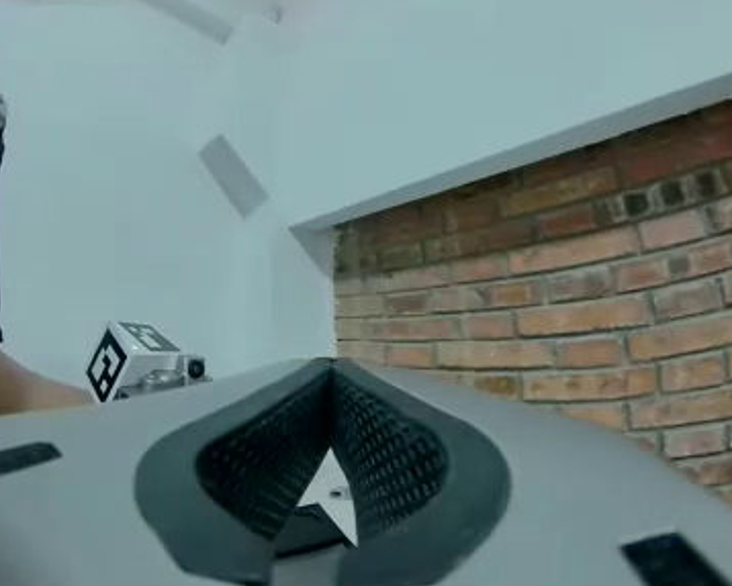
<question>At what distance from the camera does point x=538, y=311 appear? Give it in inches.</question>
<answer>about 22.1 in</answer>
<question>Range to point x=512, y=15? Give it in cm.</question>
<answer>about 40.9 cm</answer>
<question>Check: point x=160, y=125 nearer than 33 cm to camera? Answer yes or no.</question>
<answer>no</answer>
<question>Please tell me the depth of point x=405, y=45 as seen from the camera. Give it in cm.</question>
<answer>about 56.1 cm</answer>
